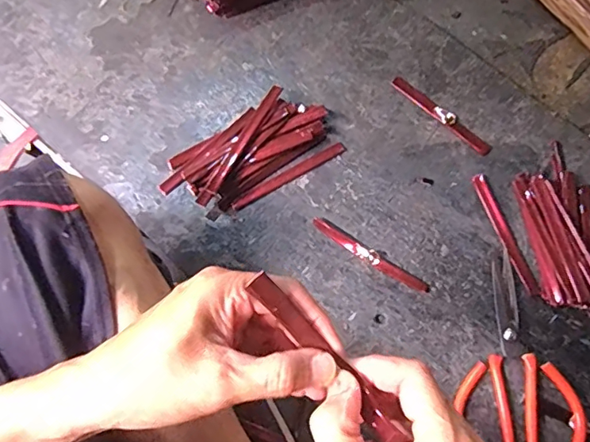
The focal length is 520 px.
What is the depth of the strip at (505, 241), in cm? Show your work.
Endpoints: (476, 175), (535, 296)
Actual size ≈ 15.0 cm
Apparent size = sqrt((535 - 476)^2 + (296 - 175)^2) = 135 px
Distance from the camera = focal length * actual size / apparent size = 520 * 15.0 / 135 = 57.8 cm
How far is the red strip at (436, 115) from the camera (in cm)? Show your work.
Endpoints: (394, 78), (490, 152)
Actual size ≈ 14.5 cm
Apparent size = sqrt((490 - 394)^2 + (152 - 78)^2) = 121 px
Distance from the camera = focal length * actual size / apparent size = 520 * 14.5 / 121 = 62.3 cm
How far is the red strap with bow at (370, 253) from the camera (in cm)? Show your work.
Endpoints: (313, 221), (427, 293)
Actual size ≈ 15.1 cm
Apparent size = sqrt((427 - 313)^2 + (293 - 221)^2) = 135 px
Distance from the camera = focal length * actual size / apparent size = 520 * 15.1 / 135 = 58.2 cm
